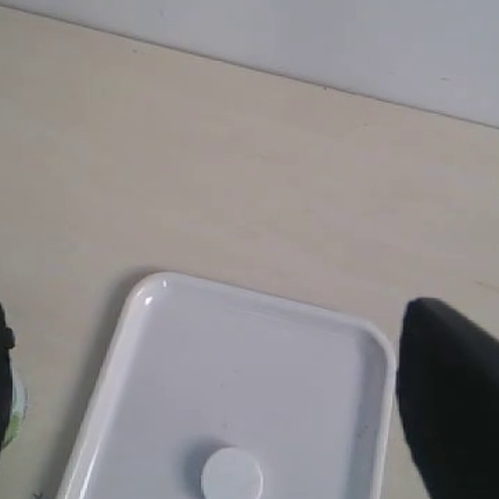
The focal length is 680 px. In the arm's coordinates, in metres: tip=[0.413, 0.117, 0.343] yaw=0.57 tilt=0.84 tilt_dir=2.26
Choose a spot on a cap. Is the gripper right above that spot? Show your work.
Cap: at (232, 483)
Where the gripper would land: (260, 474)
Gap right in the picture ≈ -0.018 m
Gap up in the picture ≈ -0.005 m
Picture right, in the arm's axes = (cos(yaw), sin(yaw)) = (cos(0.57), sin(0.57)) = (0.842, 0.540)
Picture up, in the arm's axes = (-sin(yaw), cos(yaw)) = (-0.540, 0.842)
Move = gap right × picture right + gap up × picture up = -0.018 × (0.842, 0.540) + (-0.005) × (-0.540, 0.842) = (-0.012, -0.014) m
Target = tip + move = (0.413, 0.117) + (-0.012, -0.014) = (0.401, 0.103) m
Distance to move = √((-0.012)² + (-0.014)²) = 0.018 m
Lined up (within 0.02 m)? 0.018 < 0.02, so yes
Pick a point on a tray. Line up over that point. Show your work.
Tray: at (284, 361)
Where the gripper would land: (260, 474)
Gap right in the picture ≈ 0.019 m
Gap up in the picture ≈ 0.073 m
Picture right, in the arm's axes = (cos(yaw), sin(yaw)) = (cos(0.57), sin(0.57)) = (0.842, 0.540)
Picture up, in the arm's axes = (-sin(yaw), cos(yaw)) = (-0.540, 0.842)
Move = gap right × picture right + gap up × picture up = 0.019 × (0.842, 0.540) + 0.073 × (-0.540, 0.842) = (-0.023, 0.072) m
Target = tip + move = (0.413, 0.117) + (-0.023, 0.072) = (0.390, 0.189) m
Distance to move = √((-0.023)² + 0.072²) = 0.076 m
Already lined up (within 0.02 m)? 0.076 ≥ 0.02, so no
